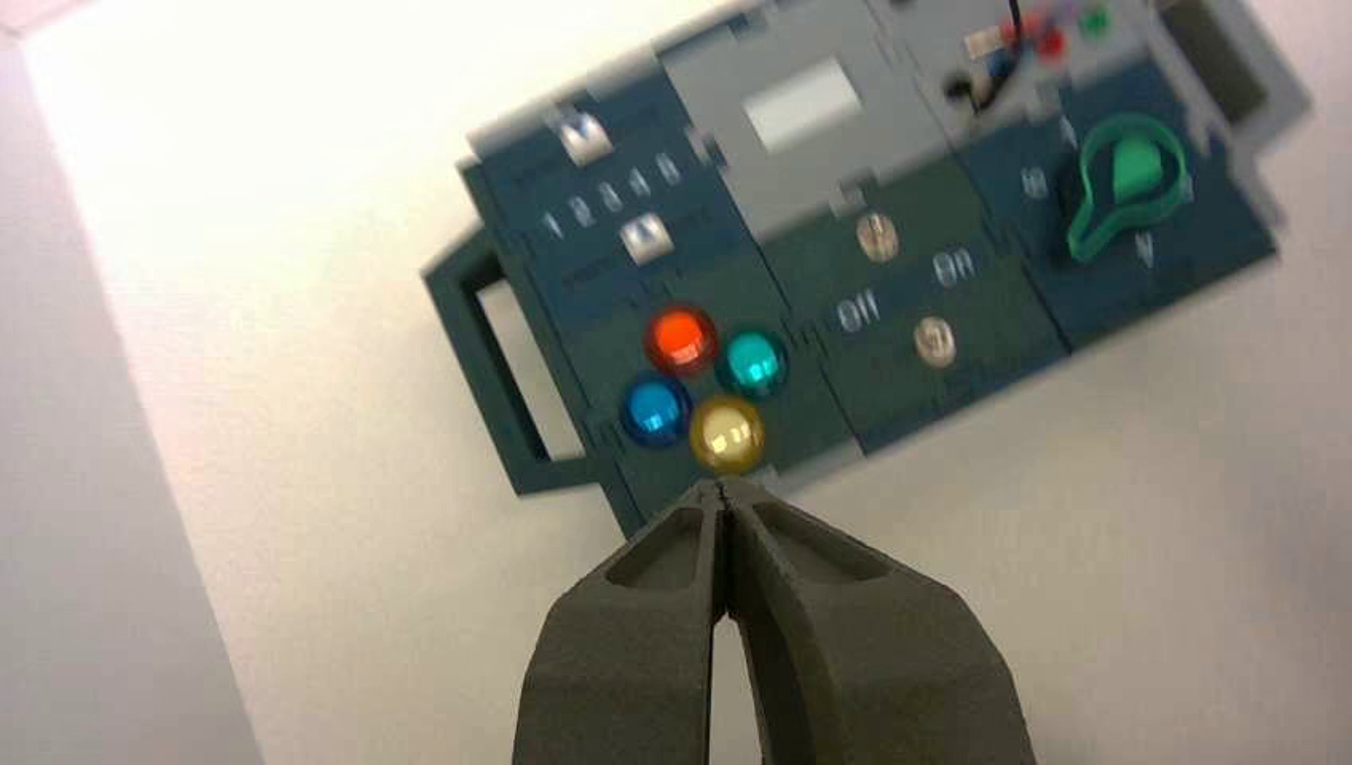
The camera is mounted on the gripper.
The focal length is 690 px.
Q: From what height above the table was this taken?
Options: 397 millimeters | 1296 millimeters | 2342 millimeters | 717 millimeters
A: 397 millimeters
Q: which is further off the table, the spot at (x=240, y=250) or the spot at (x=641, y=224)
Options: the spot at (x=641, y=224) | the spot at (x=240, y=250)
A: the spot at (x=641, y=224)
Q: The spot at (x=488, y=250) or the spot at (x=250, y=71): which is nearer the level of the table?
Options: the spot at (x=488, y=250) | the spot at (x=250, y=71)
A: the spot at (x=250, y=71)
